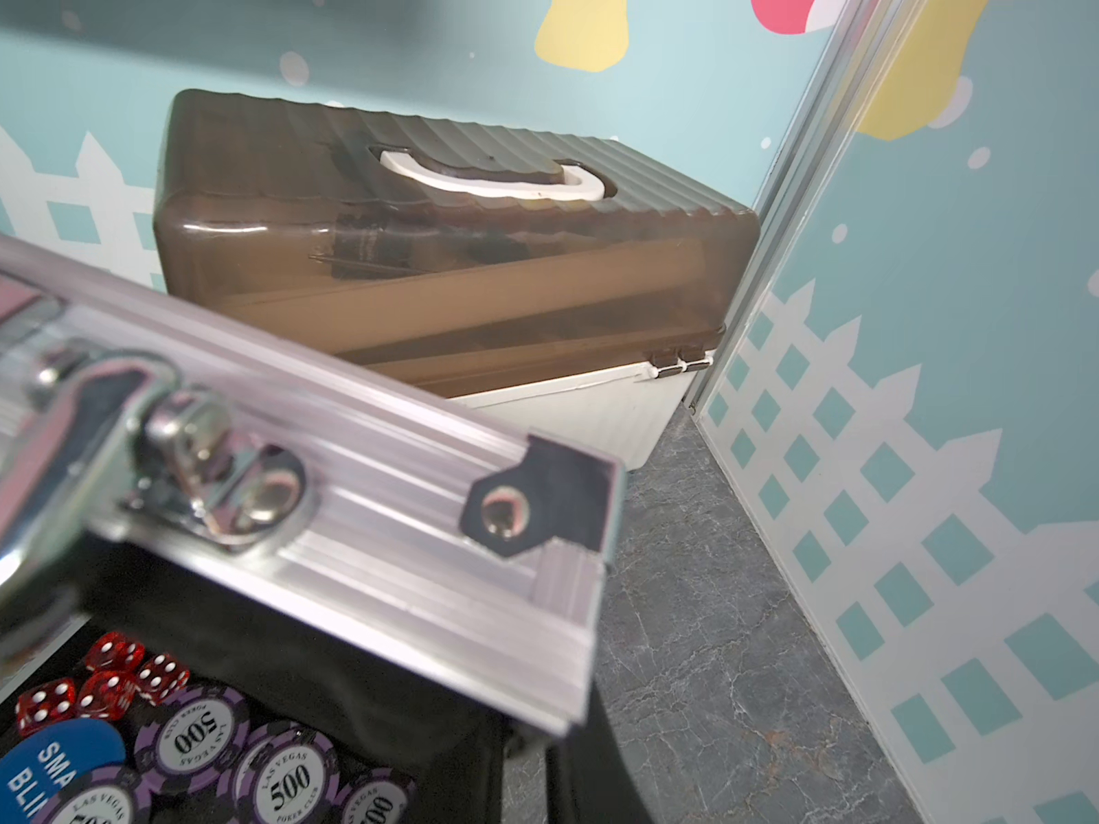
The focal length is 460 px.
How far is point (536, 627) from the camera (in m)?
0.07
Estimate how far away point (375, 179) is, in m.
0.20
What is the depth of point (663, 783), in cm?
24.8
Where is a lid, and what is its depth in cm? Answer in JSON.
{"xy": [468, 255], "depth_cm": 21.0}
